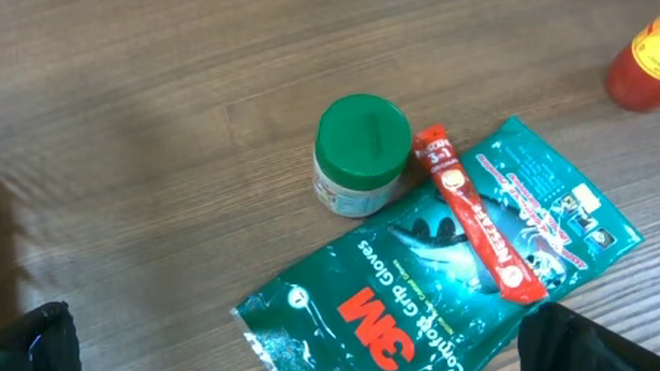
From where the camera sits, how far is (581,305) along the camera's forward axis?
37.2 cm

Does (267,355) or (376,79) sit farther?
(376,79)

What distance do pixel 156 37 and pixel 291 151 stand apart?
0.617 ft

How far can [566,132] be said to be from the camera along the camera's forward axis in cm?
43.3

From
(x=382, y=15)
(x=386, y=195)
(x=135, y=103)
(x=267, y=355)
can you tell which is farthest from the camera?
(x=382, y=15)

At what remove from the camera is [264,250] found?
0.377m

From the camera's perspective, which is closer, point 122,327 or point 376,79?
point 122,327

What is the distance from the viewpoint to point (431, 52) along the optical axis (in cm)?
46.4

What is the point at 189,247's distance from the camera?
37.5cm

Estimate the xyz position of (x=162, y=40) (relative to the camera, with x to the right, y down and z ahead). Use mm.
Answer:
(-167, -144, 457)

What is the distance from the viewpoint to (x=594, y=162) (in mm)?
423

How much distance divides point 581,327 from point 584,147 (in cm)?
39.3

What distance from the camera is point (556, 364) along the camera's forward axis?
0.092m

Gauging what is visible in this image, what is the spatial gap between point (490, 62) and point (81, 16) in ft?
1.357

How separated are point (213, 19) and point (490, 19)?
0.928 ft

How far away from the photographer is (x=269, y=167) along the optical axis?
40.6 cm

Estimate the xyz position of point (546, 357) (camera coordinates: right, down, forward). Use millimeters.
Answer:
(41, 33, 95)

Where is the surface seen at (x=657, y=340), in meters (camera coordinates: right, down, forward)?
(0.240, 0.113, 0.364)

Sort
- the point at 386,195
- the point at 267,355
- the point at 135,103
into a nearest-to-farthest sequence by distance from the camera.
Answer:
the point at 267,355
the point at 386,195
the point at 135,103

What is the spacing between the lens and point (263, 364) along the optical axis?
344mm

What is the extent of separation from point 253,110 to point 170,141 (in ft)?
0.255

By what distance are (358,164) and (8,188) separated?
0.981ft

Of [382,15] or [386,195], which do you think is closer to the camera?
[386,195]
